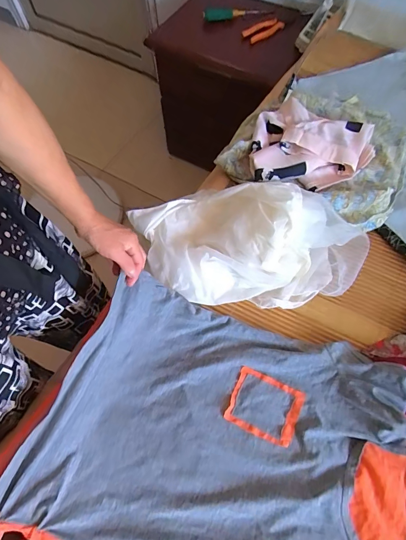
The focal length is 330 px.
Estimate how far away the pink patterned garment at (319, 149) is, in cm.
64.6
